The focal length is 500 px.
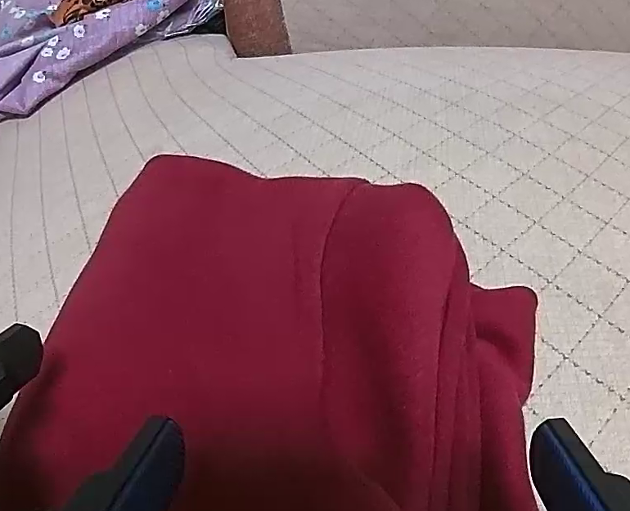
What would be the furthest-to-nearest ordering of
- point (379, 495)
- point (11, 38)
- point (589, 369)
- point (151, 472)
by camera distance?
point (11, 38), point (589, 369), point (379, 495), point (151, 472)

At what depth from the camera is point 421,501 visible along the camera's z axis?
12.3 centimetres

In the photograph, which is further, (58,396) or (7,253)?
(7,253)

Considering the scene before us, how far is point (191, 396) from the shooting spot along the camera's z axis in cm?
16.0

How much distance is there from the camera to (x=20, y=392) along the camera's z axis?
0.163 meters

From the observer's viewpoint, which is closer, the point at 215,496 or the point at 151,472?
the point at 151,472

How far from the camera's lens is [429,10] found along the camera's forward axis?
0.533m

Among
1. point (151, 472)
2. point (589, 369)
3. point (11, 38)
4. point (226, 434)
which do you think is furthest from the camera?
point (11, 38)

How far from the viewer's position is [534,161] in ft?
1.066

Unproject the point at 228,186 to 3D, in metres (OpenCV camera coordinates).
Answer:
(-0.042, -0.034, 0.243)

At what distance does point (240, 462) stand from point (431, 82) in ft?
1.291

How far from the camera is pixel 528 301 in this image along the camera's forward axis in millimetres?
217

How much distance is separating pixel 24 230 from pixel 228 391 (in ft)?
1.036

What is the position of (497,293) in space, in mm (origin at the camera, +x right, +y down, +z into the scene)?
(85, 17, 224)

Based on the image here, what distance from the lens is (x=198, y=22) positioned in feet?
2.124

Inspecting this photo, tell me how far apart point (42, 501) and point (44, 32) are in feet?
2.356

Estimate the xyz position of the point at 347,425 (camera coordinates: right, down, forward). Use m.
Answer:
(0.010, 0.052, 0.149)

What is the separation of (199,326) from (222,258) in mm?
35

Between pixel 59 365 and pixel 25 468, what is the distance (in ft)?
0.140

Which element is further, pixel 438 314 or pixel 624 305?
pixel 624 305

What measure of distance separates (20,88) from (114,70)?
0.455 feet

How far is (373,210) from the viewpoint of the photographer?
0.200 metres

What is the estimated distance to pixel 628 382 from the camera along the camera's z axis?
0.190 meters
